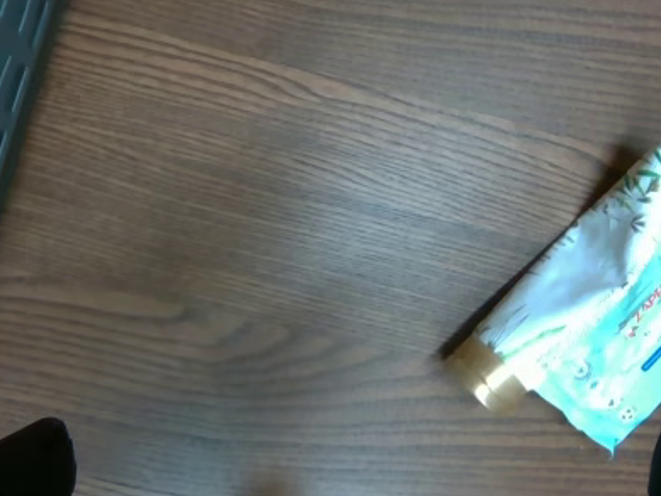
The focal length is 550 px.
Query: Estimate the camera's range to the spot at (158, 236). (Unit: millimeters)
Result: 349 millimeters
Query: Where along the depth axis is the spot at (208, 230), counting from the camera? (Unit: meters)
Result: 0.35 meters
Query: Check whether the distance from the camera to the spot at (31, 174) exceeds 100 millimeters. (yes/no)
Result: Yes
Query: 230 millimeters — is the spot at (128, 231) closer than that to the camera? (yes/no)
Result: No
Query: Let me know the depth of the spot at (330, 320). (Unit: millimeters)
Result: 356 millimeters
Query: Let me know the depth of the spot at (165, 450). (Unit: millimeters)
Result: 353 millimeters
